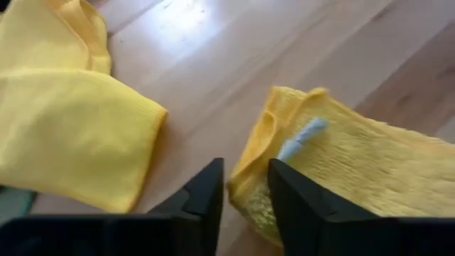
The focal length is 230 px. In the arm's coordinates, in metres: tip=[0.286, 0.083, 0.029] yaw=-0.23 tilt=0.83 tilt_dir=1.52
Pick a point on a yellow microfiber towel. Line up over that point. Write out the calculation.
Yellow microfiber towel: pixel (384, 166)
Where the gripper would land: (250, 170)
Gap right in the image ≈ 0.064 m
Gap up in the image ≈ 0.003 m
Image right, in the arm's axes = (cos(yaw), sin(yaw)) = (cos(-0.23), sin(-0.23)) = (0.974, -0.228)
Image up, in the arm's axes = (-sin(yaw), cos(yaw)) = (0.228, 0.974)
Move = gap right * image right + gap up * image up = 0.064 * (0.974, -0.228) + 0.003 * (0.228, 0.974) = (0.063, -0.012) m
Target = tip + move = (0.286, 0.083) + (0.063, -0.012) = (0.349, 0.071) m
Distance to move = sqrt(0.063^2 + (-0.012)^2) = 0.064 m
Lined up before moving (within 0.02 m)? 0.064 >= 0.02, so no
